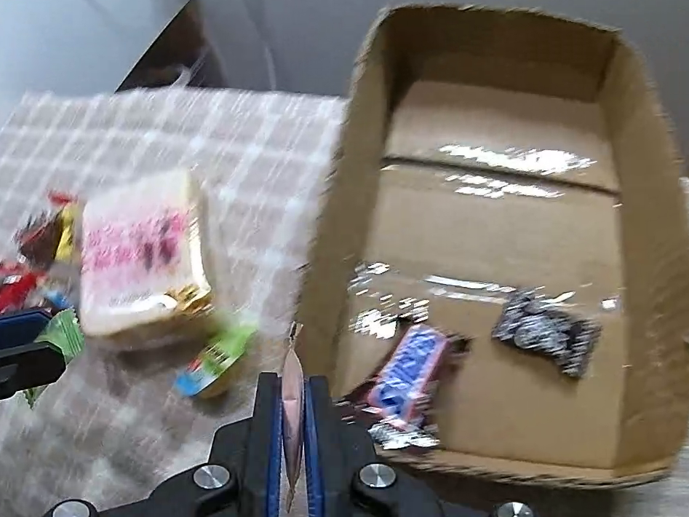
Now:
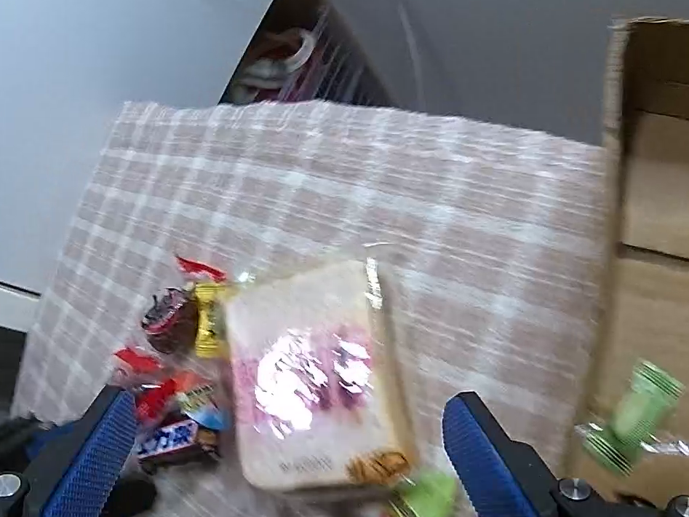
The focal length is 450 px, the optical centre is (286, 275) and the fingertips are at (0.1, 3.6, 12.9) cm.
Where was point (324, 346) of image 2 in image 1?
[152, 219]
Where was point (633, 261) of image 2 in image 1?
[396, 167]
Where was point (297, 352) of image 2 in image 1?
[131, 224]
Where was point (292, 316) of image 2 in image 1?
[131, 205]
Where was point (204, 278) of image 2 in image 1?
[69, 206]
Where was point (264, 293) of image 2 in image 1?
[114, 194]
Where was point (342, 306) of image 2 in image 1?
[168, 196]
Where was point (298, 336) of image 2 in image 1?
[134, 214]
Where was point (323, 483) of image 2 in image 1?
[142, 316]
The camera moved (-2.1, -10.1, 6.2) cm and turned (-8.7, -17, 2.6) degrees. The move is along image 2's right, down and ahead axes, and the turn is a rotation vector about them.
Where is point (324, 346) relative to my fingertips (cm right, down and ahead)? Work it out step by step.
Match in image 1: (152, 219)
Lens distortion: small
Without the rotation = (152, 219) rotated by (8.7, 17, -2.6) degrees = (284, 154)
Parallax in y = 154 - 346 = -192 px
Pixels from centre = 154 - 275 = -121 px
Depth = (focal length × move down - pixels from centre × move ahead) / parallax = (450 × (-10.1) - (-121) × 6.2) / (-192) = (-4545 - (-750.2)) / (-192) = -3794.8 / (-192) = 19.8 cm
Right of the camera = (x - centre x) × depth / focal length = (324 - 286) × 19.8 / 450 = 1.7 cm
Down from the camera = (y - centre y) × depth / focal length = (346 - 275) × 19.8 / 450 = 3.1 cm
From the fingertips = (right, down, depth) - fingertips = (1.7, 3.1, 19.8) - (0.1, 3.6, 12.9) = (1.6, -0.5, 6.9) cm
Is that point where the fingertips would close? no
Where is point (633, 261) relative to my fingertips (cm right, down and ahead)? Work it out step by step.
Match in image 1: (396, 167)
Lens distortion: large, but it has little effect on this depth
Without the rotation = (396, 167) rotated by (8.7, 17, -2.6) degrees = (557, 61)
Parallax in y = 61 - 261 = -200 px
Pixels from centre = 61 - 275 = -214 px
Depth = (focal length × move down - pixels from centre × move ahead) / parallax = (450 × (-10.1) - (-214) × 6.2) / (-200) = (-4545 - (-1326.8)) / (-200) = -3218.2 / (-200) = 16.1 cm
Right of the camera ≈ 16.0 cm
Down from the camera ≈ -0.6 cm
From the fingertips = (right, down, depth) - fingertips = (16.0, -0.6, 16.1) - (0.1, 3.6, 12.9) = (15.9, -4.2, 3.2) cm
Is that point where the fingertips would close? no
